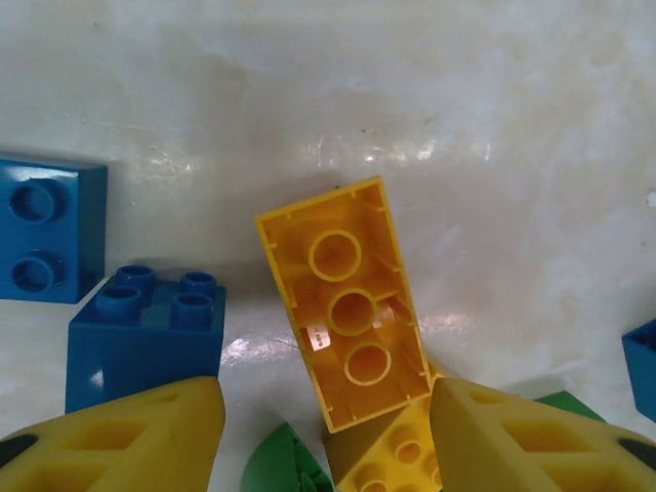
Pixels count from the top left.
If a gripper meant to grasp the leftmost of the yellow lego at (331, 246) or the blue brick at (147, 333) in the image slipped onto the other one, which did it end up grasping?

the yellow lego

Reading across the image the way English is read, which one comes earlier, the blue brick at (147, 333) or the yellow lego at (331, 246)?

the blue brick

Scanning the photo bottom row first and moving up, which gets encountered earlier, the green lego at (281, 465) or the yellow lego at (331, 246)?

the green lego

